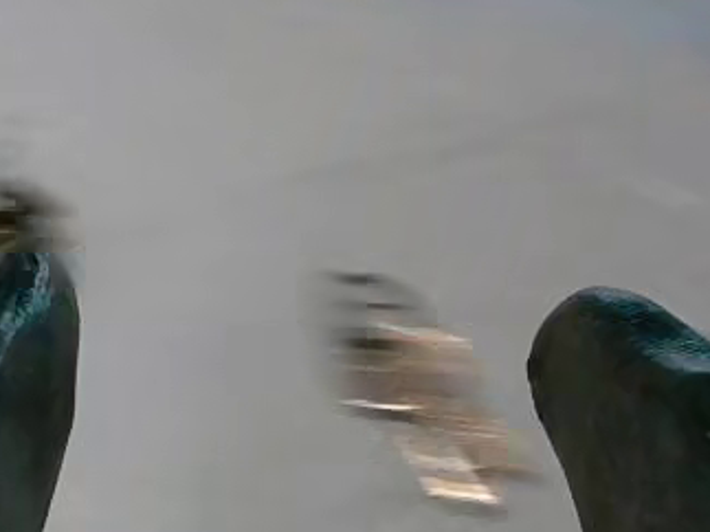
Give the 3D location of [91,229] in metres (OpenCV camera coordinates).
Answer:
(-0.074, -0.010, 0.241)

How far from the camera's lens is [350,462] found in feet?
0.63

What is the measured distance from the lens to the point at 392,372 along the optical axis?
0.710 feet

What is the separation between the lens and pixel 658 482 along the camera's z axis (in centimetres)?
8.1

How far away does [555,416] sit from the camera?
0.10 m

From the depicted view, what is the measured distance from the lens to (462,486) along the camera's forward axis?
0.626 ft

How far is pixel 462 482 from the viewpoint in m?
0.19

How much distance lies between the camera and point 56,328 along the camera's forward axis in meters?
0.09

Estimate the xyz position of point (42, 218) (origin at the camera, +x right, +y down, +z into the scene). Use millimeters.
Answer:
(-88, -13, 241)

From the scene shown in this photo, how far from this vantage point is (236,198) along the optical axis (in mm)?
266

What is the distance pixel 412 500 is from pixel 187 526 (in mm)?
47

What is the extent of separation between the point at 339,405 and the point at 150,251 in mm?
72

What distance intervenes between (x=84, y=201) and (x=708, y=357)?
0.663 feet

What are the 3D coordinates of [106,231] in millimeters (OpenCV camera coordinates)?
(-69, -10, 241)

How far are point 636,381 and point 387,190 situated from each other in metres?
0.20

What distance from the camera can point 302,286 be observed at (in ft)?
0.78
